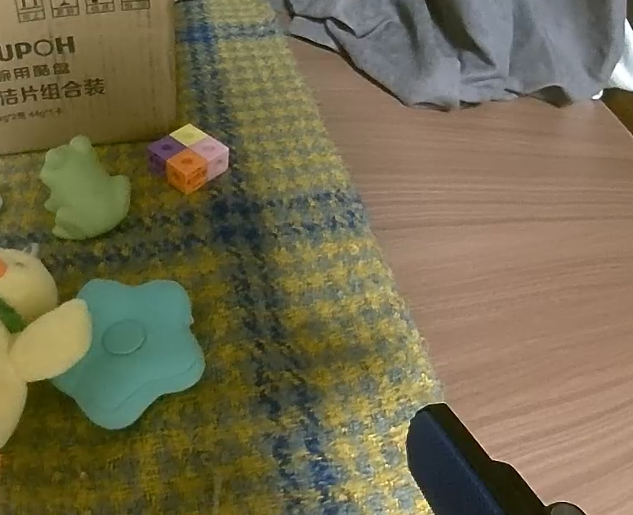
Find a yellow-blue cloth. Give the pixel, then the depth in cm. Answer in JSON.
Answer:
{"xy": [233, 480], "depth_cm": 21.0}

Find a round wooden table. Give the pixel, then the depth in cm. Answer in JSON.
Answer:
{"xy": [559, 275], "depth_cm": 34.4}

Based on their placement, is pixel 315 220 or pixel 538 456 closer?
pixel 538 456

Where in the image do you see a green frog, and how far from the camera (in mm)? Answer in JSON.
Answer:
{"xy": [82, 190], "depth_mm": 271}

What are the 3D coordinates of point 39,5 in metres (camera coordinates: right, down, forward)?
(-0.154, -0.152, 0.236)

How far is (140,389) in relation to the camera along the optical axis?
0.209m

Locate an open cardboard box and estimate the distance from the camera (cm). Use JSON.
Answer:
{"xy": [20, 63], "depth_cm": 26.1}

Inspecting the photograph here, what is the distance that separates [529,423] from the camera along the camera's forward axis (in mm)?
262

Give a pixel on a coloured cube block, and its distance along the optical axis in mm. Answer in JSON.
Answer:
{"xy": [189, 157], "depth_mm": 317}

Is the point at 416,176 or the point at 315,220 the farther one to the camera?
the point at 416,176

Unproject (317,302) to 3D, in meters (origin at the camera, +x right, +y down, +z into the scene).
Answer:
(0.001, 0.025, 0.282)

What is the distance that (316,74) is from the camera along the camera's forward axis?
458mm

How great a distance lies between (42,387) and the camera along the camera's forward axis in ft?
0.717

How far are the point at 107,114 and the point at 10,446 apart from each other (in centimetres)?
22.7

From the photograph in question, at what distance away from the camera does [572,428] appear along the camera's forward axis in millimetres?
265

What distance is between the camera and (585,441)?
0.857ft

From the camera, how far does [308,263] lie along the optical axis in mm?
298

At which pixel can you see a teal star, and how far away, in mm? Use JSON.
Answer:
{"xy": [135, 353], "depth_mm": 217}

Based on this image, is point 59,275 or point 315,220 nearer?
point 59,275

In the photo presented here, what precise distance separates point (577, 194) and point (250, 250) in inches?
12.28

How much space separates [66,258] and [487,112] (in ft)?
1.323

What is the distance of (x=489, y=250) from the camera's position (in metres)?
0.345
